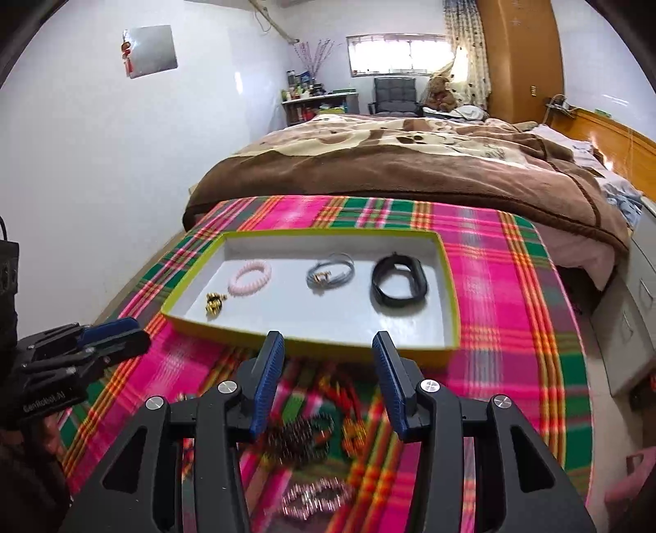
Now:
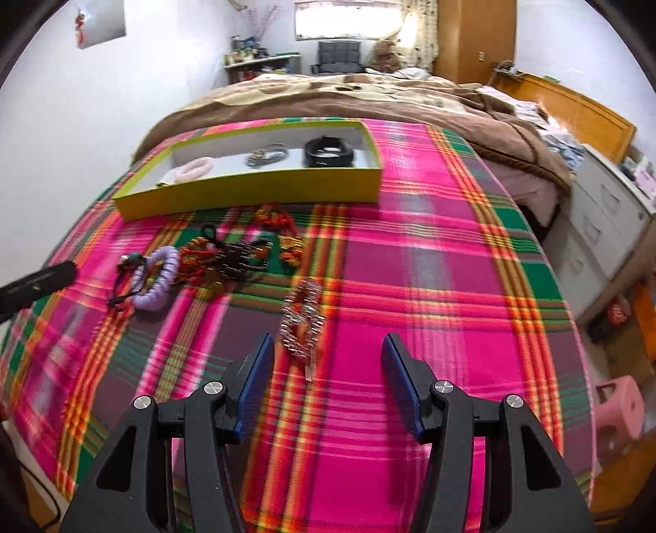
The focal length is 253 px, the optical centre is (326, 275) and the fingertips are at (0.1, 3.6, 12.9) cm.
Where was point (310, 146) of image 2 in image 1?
[378, 270]
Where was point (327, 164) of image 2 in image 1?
[399, 305]
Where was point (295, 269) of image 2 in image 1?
[354, 457]
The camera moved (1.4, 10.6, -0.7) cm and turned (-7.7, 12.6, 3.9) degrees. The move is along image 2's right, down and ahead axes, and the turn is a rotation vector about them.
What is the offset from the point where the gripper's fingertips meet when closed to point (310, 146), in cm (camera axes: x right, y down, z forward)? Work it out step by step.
Match in image 1: (378, 270)
Lens distortion: too large to triangulate
Estimated depth ≈ 26.0 cm
Right of the camera ≈ -1.8 cm
Down from the camera ≈ -14.6 cm
Offset = (right, down, depth) − fingertips = (-1.8, -14.6, 26.0) − (0.1, 3.6, 12.9) = (-1.9, -18.2, 13.1) cm
Would the fingertips close on that exact spot? no
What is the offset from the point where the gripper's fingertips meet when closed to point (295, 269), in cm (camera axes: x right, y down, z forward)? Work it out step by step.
Match in image 1: (354, 457)
Lens distortion: too large to triangulate
Estimated depth ≈ 16.2 cm
Right of the camera = (x − centre x) × depth ÷ focal length = (295 − 326) × 16.2 ÷ 253 = -2.0 cm
Down from the camera = (y − centre y) × depth ÷ focal length = (269 − 275) × 16.2 ÷ 253 = -0.4 cm
Offset = (right, down, depth) − fingertips = (-2.0, -0.4, 16.2) − (0.1, 3.6, 12.9) = (-2.1, -4.0, 3.3) cm
Would the fingertips close on that exact spot? no
